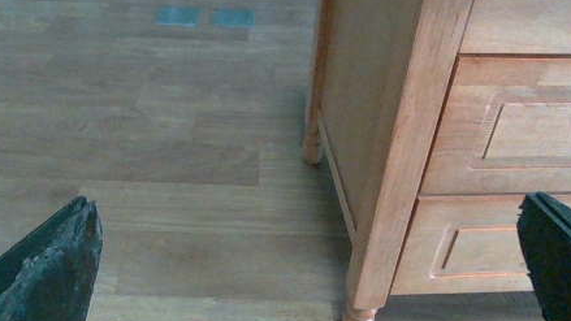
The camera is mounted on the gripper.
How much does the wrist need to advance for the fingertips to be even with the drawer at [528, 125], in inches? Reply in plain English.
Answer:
12.3 inches forward.
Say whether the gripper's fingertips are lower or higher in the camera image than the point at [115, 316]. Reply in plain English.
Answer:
The gripper's fingertips are higher in the camera image.
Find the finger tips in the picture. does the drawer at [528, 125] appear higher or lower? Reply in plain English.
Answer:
In the picture, the drawer at [528, 125] appears higher than the finger tips.
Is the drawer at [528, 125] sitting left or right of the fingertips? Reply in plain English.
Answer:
For the drawer at [528, 125], it's right.
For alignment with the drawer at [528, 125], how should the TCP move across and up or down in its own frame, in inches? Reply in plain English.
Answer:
Move 9.2 inches right and 6.7 inches down.
